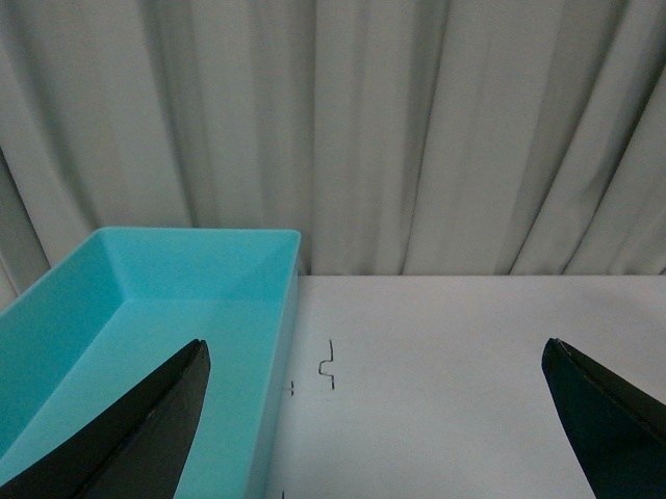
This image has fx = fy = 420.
I'd like to know which is nearer the camera: the spot at pixel (144, 289) or the spot at pixel (318, 442). Reply in plain English.
Closer: the spot at pixel (318, 442)

What's the z-distance of the spot at pixel (579, 67) from the camera? I need it in inches. A rough figure will do. Reply in plain English.
The spot at pixel (579, 67) sits about 17 in away.

Measure how far the spot at pixel (318, 442) and the spot at pixel (535, 51) are from each other. I need it in inches. A rough figure will do. Reply in plain English.
Estimated: 17 in.

From where this photo was taken, how far away is the spot at pixel (535, 51)? I need it in inches. A rough figure will do. Reply in plain English.
The spot at pixel (535, 51) sits about 16 in away.

Who's closer to the camera, the spot at pixel (172, 399) or the spot at pixel (367, 159)? Reply in plain English.
Looks like the spot at pixel (172, 399).

How much distance separates the camera from the spot at pixel (229, 299)? I need it in inches. A rough figure will do. Reply in plain English.
The spot at pixel (229, 299) sits about 20 in away.

distance the spot at pixel (229, 299) and the spot at pixel (172, 399)
I need it in inches. A rough figure will do. Reply in plain English.
It comes to 18 in.

